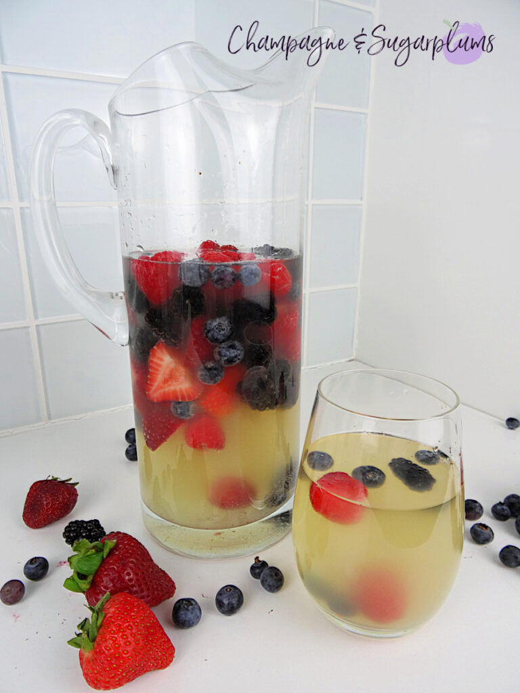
Between the stemless wine glass located at (380,499) and the red strawberry slice in glass located at (170,377), what's the distance?
Answer:
~0.127 m
closest to cam between the stemless wine glass located at (380,499) and the blackberry on countertop located at (83,530)?
Answer:
the stemless wine glass
Let me know the depth of the glass pitcher located at (202,285).
Answer:
~0.360 m
What's the camera's distance to the red strawberry slice in glass located at (170,377)?
Answer:
~0.376 m
Between the surface at (1,533) and the blackberry on countertop located at (83,530), how far is it?
Answer:
~0.057 m
So how far away from us is the blackberry located at (412,474) in this picture?
Answer:
~0.333 m
What depth would a depth sensor at the camera report for the whole strawberry located at (117,570)?
Answer:
~0.352 m
